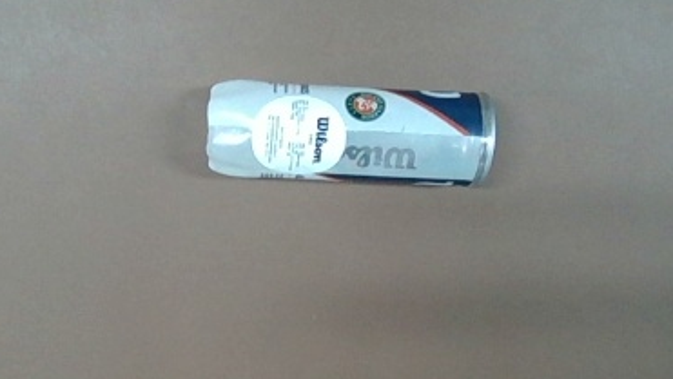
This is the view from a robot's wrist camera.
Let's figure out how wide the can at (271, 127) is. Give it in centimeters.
The span of the can at (271, 127) from edge to edge is 7.0 cm.

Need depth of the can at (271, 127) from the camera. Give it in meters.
The can at (271, 127) sits 0.523 m from the camera.

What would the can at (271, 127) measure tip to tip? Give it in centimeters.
The length of the can at (271, 127) is about 21.3 cm.

